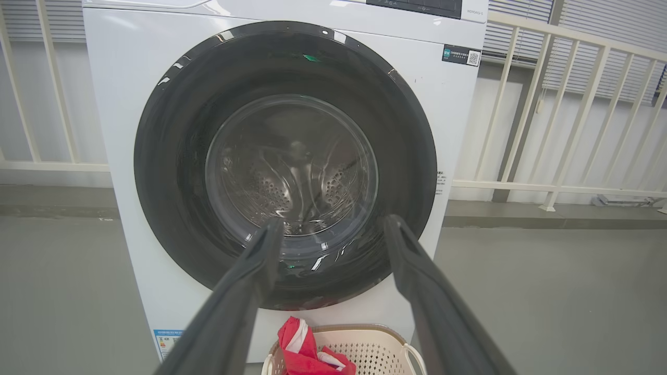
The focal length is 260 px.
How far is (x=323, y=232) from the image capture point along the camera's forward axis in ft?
1.719

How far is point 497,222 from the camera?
149.1 cm

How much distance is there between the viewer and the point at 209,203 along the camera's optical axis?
0.452 meters

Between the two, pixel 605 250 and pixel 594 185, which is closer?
pixel 605 250

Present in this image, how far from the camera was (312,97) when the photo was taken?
1.306 ft

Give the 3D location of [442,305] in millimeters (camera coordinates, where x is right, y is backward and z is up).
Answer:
(27, -64, -26)

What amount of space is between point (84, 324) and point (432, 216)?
0.967 meters

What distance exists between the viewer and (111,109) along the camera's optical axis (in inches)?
14.78

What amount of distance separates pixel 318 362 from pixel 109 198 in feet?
4.415

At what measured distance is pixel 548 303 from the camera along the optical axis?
897 mm

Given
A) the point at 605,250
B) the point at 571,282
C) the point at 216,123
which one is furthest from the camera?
the point at 605,250

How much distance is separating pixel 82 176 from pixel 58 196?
0.140m

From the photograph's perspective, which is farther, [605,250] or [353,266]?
[605,250]

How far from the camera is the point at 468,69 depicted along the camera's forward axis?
417 millimetres

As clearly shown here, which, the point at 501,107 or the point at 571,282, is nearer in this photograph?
the point at 571,282

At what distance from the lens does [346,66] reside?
1.189 feet

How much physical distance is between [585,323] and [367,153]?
3.257ft

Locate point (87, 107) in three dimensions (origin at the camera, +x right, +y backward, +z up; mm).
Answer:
(-1100, -1073, 420)

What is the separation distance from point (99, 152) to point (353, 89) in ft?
4.454

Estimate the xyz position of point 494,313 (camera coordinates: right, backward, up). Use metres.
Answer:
(0.534, -0.840, -0.377)

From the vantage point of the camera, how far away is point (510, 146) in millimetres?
1587

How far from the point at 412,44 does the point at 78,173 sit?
1.654 meters

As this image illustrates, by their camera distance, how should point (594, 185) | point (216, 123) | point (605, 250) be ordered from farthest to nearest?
point (594, 185) > point (605, 250) > point (216, 123)
